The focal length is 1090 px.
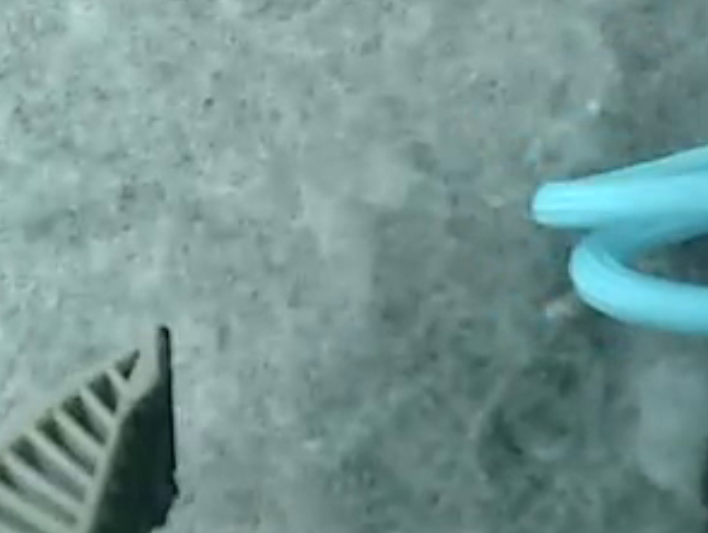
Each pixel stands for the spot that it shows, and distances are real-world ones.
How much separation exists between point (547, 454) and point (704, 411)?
2.1 centimetres

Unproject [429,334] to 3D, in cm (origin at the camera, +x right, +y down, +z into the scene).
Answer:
(1.1, 0.9, 15.6)

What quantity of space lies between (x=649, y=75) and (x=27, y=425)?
9.7cm

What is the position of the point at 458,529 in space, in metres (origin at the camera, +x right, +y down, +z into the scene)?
(0.014, 0.035, 0.155)

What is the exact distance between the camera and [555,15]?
15.6cm

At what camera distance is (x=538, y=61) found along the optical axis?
0.16 m

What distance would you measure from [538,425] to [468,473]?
0.01 meters

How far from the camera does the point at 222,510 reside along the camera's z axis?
158 mm

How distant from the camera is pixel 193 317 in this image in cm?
15.9

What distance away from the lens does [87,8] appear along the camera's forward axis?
6.41 inches

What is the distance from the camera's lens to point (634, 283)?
144mm

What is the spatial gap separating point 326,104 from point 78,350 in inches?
2.02

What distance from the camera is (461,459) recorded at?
15.5 centimetres

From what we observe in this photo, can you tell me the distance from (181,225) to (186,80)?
0.02 meters

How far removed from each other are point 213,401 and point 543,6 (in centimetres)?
7.4

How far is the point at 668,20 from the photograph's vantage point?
155 mm

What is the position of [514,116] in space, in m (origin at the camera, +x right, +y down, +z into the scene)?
(0.023, -0.021, 0.156)

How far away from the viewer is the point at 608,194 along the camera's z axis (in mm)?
144
